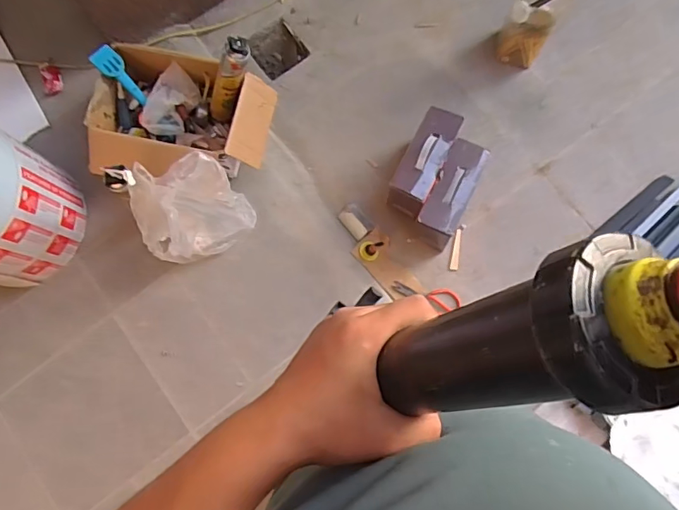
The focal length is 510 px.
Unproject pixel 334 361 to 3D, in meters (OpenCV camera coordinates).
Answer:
(-0.003, 0.064, 0.305)

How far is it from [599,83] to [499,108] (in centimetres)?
32.3

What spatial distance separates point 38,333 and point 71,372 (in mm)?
142

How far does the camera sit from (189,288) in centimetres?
142.4

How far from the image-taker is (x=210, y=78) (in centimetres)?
141.2

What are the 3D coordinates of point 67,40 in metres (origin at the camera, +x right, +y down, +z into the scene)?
(-0.843, -0.666, 1.569)

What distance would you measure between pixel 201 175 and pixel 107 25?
1.994 ft

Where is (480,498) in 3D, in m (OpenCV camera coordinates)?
(0.066, 0.114, 0.236)

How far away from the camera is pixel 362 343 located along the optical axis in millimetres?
305

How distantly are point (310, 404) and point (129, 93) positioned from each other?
1347 mm

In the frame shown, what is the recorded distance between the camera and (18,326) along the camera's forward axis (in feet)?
4.65

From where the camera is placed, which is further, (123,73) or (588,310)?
(123,73)

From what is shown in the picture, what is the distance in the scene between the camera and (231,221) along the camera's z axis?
53.83 inches

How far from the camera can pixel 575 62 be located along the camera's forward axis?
1526 millimetres

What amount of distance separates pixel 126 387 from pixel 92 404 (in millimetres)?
101

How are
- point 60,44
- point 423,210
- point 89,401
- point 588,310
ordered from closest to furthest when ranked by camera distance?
1. point 588,310
2. point 423,210
3. point 89,401
4. point 60,44

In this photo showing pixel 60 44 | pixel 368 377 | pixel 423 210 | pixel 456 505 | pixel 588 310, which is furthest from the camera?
pixel 60 44

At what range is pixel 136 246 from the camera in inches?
56.11

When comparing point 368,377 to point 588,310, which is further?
point 368,377

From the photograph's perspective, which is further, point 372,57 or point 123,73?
point 372,57

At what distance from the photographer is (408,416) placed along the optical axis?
0.31 metres

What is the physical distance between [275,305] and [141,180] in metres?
0.48

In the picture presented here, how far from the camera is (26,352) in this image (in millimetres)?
1408
